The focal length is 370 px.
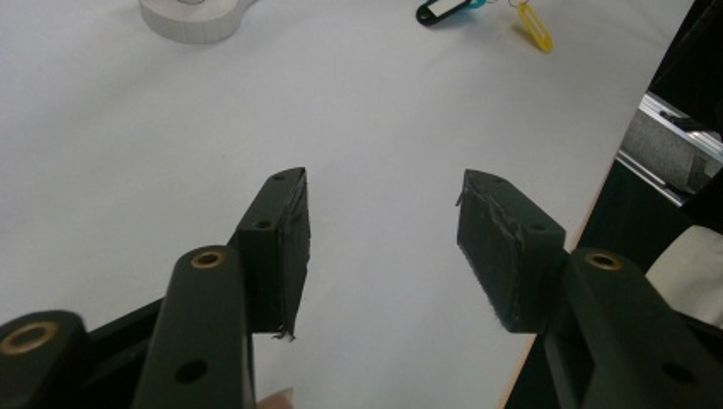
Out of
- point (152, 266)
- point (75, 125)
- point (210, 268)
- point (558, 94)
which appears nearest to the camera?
point (210, 268)

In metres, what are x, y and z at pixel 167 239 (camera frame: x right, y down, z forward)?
(-0.089, 0.016, 0.169)

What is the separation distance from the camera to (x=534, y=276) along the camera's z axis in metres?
0.079

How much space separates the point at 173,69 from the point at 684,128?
139.1 cm

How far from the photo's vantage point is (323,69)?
0.239 metres

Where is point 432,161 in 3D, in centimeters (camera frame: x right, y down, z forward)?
(4.3, -2.7, 22.6)

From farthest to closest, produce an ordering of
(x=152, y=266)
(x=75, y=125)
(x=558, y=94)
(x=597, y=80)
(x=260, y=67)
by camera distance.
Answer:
(x=597, y=80) → (x=558, y=94) → (x=260, y=67) → (x=75, y=125) → (x=152, y=266)

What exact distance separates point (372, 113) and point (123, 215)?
0.146 meters

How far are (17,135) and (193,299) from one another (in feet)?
0.586

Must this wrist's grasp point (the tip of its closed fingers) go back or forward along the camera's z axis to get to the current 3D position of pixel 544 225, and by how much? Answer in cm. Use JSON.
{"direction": "back", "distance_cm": 2.8}

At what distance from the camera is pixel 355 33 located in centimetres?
26.2

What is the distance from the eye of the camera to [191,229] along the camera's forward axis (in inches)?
6.84

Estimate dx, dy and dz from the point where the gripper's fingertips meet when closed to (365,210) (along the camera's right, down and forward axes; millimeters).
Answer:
(-3, 8, 93)

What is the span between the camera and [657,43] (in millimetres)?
361

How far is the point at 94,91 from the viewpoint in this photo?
194 mm

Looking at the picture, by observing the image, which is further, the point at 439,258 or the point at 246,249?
the point at 439,258

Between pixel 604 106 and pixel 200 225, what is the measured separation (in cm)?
30.9

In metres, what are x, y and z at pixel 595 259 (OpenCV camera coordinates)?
(0.047, 0.011, 0.075)

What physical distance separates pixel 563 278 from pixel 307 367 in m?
0.119

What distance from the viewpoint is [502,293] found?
86 mm

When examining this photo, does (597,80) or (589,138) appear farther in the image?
(597,80)

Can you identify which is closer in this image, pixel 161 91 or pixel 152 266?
pixel 152 266

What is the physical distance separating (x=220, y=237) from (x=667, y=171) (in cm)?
129.4

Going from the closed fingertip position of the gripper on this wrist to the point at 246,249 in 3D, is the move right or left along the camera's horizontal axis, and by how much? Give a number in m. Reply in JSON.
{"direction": "left", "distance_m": 0.029}

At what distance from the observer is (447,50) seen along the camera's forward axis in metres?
0.278

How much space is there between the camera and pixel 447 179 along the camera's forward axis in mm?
223

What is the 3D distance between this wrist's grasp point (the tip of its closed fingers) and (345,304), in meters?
0.086
